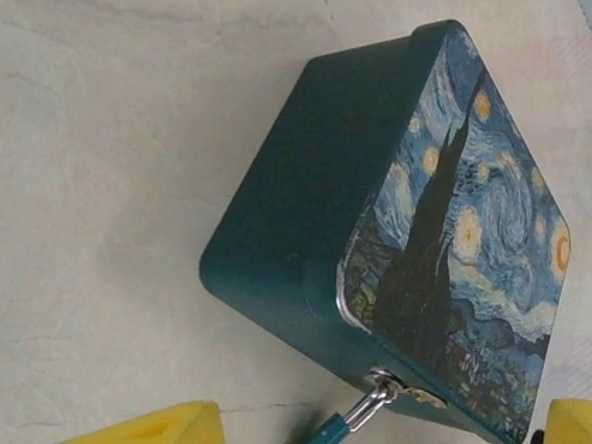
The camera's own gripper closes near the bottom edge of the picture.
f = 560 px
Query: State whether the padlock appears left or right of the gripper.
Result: Pretty sure it's left.
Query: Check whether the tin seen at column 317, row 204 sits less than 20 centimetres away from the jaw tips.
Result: Yep.
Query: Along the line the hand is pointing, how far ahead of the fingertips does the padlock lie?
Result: Something like 10.8 centimetres.
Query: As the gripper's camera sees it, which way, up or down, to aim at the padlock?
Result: In the picture, down.
